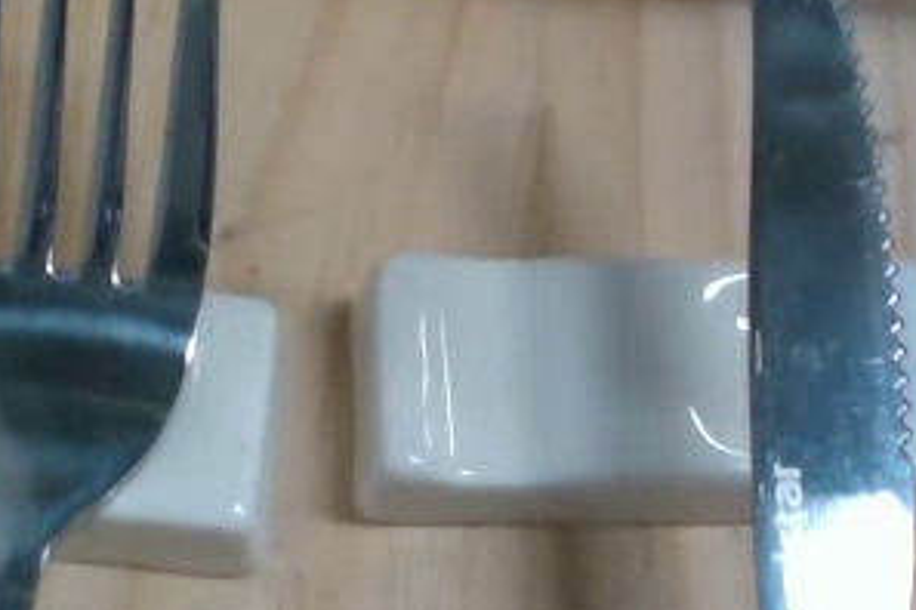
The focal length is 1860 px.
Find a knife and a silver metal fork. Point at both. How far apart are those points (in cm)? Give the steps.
Knife: at (828, 361), depth ~ 17.3 cm
Silver metal fork: at (50, 365), depth ~ 21.5 cm
Offset across the image ~ 8.2 cm
Depth offset = 21.5 - 17.3 = 4.2 cm
Straight-line distance = sqrt(offset across the image**2 + depth offset**2) = sqrt(8.2**2 + 4.2**2) = 9.2 cm
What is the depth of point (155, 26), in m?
0.239
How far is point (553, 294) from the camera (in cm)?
23.5
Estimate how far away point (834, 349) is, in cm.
17.3
